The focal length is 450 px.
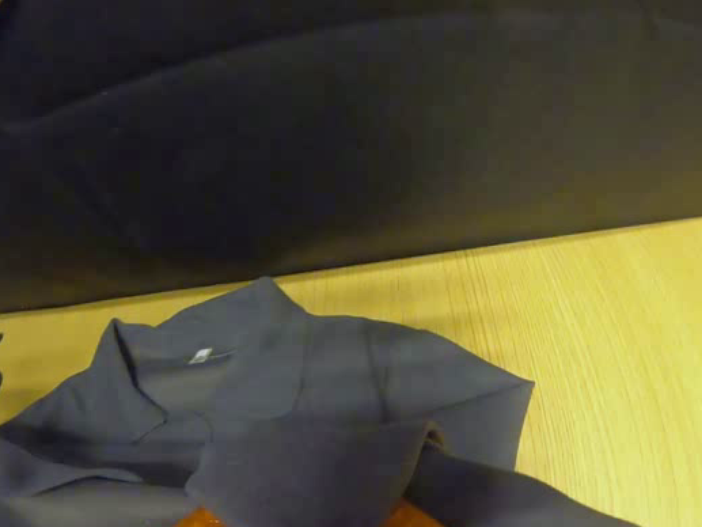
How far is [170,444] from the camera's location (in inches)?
11.09

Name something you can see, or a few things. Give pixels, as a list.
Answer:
- shirt (293,419)

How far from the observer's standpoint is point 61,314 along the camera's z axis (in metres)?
0.447

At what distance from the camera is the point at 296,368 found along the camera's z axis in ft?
1.018

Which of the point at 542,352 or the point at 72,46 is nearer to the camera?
the point at 72,46

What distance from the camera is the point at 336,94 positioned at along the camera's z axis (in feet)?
0.652

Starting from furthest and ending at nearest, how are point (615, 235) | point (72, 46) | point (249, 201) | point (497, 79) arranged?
point (615, 235) → point (249, 201) → point (497, 79) → point (72, 46)

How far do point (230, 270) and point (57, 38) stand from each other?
254 mm

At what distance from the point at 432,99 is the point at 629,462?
0.860 ft

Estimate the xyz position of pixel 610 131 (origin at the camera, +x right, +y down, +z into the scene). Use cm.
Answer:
(16.2, -9.2, 22.3)

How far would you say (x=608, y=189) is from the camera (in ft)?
0.909

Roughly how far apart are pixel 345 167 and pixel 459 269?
0.508 feet

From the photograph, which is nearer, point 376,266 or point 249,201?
point 249,201

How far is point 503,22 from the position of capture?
6.34 inches

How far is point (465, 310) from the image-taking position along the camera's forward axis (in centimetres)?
32.2

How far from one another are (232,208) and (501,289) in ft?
0.695

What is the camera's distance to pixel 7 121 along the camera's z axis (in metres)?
0.175

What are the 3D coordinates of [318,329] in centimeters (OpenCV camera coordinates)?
(-2.5, 5.8, 33.4)
